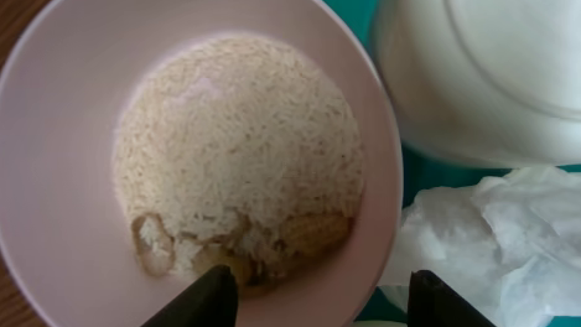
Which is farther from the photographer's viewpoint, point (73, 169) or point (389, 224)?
point (73, 169)

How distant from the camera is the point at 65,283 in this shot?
12.8 centimetres

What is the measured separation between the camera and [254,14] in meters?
0.124

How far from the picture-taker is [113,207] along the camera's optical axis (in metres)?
0.150

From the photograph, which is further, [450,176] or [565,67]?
[450,176]

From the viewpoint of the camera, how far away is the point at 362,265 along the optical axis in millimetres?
112

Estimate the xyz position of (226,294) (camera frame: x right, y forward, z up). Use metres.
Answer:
(-0.014, 0.091, -0.029)

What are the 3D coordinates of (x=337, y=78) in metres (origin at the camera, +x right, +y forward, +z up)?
(0.015, 0.127, 0.027)

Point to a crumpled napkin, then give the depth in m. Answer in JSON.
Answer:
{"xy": [558, 243], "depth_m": 0.120}

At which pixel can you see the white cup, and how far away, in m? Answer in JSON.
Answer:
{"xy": [570, 31], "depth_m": 0.056}

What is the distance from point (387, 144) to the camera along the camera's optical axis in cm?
10.2

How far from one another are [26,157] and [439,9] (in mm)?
123

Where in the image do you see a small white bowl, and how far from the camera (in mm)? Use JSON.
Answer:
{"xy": [62, 167], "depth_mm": 135}

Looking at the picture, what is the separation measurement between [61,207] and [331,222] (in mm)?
86

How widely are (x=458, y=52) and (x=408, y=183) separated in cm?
8.5

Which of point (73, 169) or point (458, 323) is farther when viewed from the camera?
point (73, 169)

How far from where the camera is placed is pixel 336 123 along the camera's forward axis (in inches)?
5.27

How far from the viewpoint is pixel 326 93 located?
0.437ft

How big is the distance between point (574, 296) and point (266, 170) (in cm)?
11.1

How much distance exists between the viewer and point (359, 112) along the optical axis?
0.122 metres
